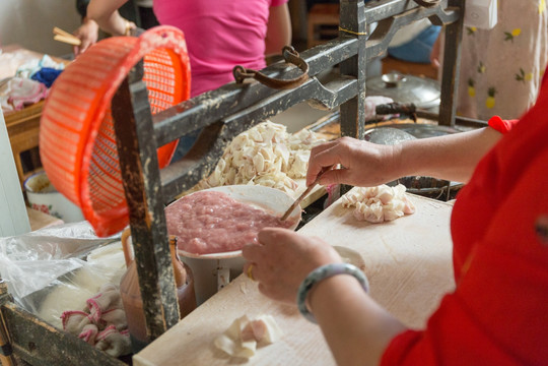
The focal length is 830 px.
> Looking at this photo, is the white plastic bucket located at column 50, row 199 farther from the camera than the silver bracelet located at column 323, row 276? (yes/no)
Yes.
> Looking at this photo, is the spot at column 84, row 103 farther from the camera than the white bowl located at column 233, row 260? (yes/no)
No.
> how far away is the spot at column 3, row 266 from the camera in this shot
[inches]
Approx. 52.3 in.
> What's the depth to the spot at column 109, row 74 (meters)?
Approx. 0.945 m.
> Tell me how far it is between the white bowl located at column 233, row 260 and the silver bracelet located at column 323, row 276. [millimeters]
Approx. 282 mm.
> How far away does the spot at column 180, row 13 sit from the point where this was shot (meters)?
Approx. 1.877 m.
